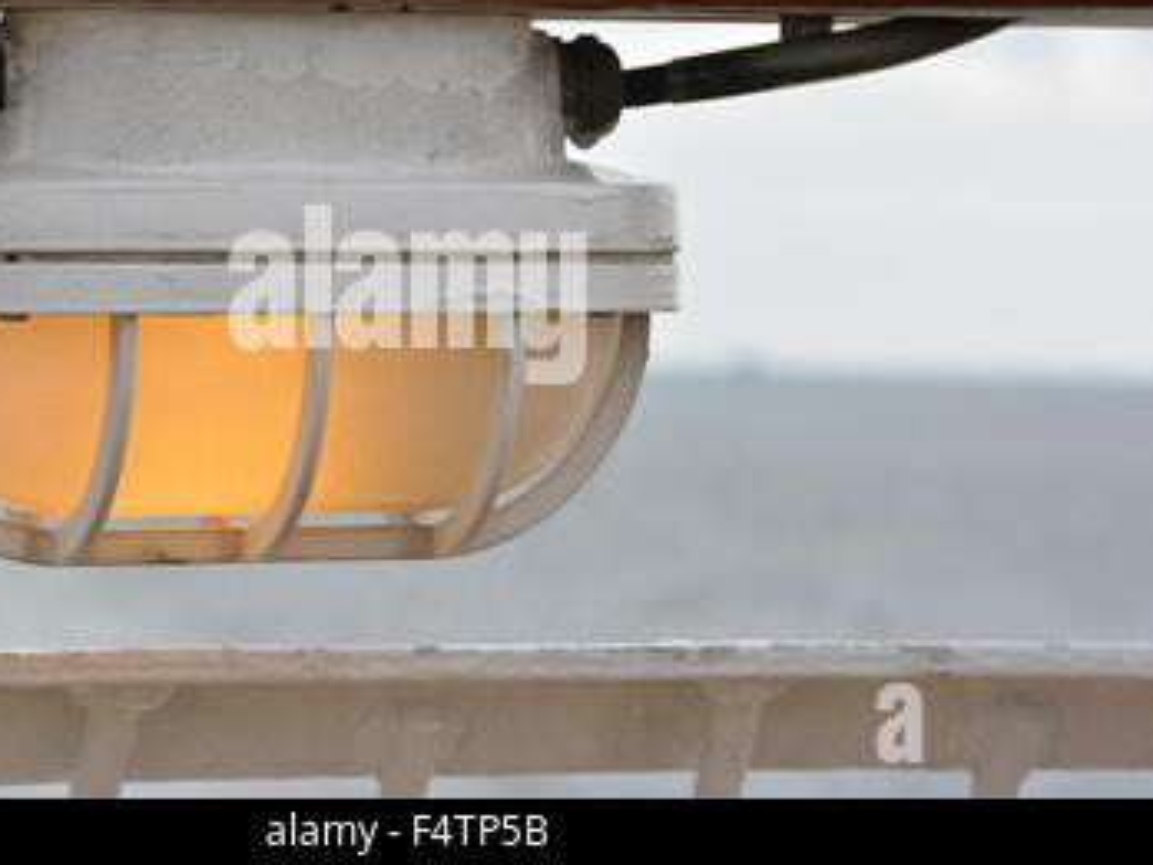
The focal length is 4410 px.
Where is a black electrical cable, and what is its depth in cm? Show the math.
Pixel: (803, 61)
Edge pixels: (624, 91), (1008, 21)
Apparent size = √((1008 − 624)² + (91 − 21)²) = 390 px
True size ≈ 9.9 cm
Depth = focal length × true size / apparent size = 4410 × 9.9 / 390 = 111.9 cm
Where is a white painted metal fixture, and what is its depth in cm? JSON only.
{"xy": [164, 276], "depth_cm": 105.1}
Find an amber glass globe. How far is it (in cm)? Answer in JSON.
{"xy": [200, 415], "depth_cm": 111.6}
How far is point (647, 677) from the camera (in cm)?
147.3
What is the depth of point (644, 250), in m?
1.082
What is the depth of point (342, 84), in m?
1.072
